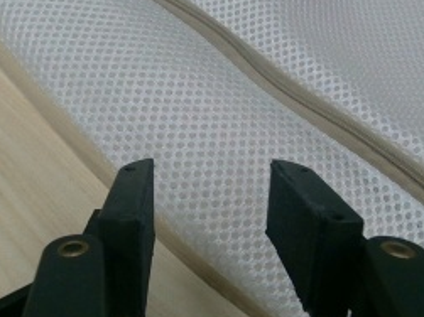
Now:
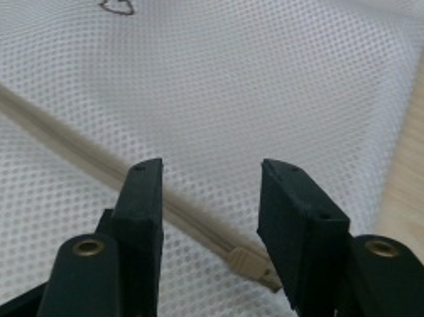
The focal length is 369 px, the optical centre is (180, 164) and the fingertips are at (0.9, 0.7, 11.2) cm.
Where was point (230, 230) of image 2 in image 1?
out of view
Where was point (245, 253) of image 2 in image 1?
out of view
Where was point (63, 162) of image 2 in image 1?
[263, 94]
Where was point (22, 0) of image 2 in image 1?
out of view
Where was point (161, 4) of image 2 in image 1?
out of view
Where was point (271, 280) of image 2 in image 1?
out of view
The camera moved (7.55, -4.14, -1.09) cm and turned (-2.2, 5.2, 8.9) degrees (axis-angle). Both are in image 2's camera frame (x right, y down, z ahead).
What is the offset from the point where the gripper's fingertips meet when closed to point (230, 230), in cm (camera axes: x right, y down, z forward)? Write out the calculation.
In image 1: out of view, so can't triangulate
Depth ~ 17.1 cm
Right of the camera = (x - centre x) * depth / focal length = (230 - 180) * 17.1 / 369 = 2.3 cm
Down from the camera = (y - centre y) * depth / focal length = (230 - 164) * 17.1 / 369 = 3.1 cm
From the fingertips = (right, down, depth) - fingertips = (2.3, 3.1, 17.1) - (0.9, 0.7, 11.2) = (1.4, 2.4, 5.9) cm
Between the fingers? no
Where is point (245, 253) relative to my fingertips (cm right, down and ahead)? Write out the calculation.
In image 1: out of view, so can't triangulate
Depth ~ 16.1 cm
Right of the camera = (x - centre x) * depth / focal length = (245 - 180) * 16.1 / 369 = 2.8 cm
Down from the camera = (y - centre y) * depth / focal length = (253 - 164) * 16.1 / 369 = 3.9 cm
From the fingertips = (right, down, depth) - fingertips = (2.8, 3.9, 16.1) - (0.9, 0.7, 11.2) = (1.9, 3.2, 4.9) cm
Between the fingers? no
